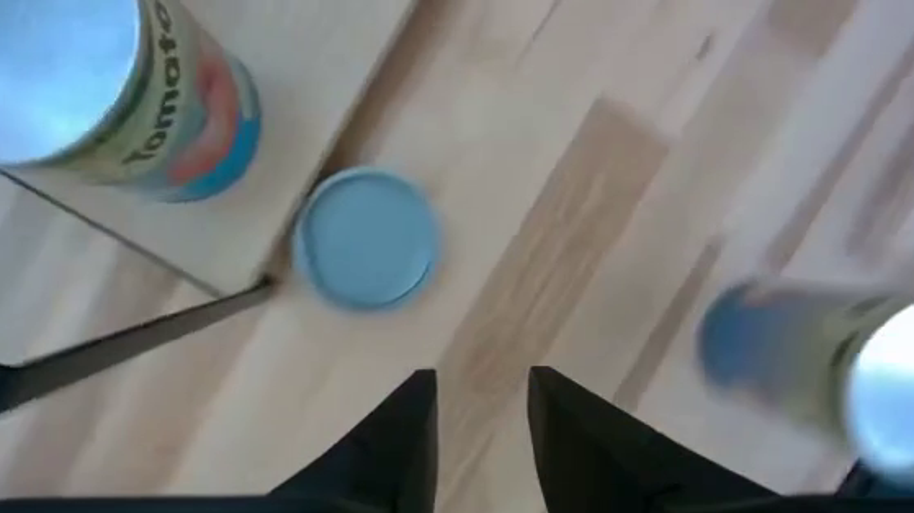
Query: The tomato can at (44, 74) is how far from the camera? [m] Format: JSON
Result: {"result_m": 0.121}
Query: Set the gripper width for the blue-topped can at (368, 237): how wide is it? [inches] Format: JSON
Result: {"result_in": 2.6}
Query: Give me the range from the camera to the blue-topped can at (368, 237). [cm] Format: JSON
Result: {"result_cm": 24.4}
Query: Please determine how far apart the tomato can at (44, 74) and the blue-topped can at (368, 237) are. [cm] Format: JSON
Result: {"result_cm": 13.9}
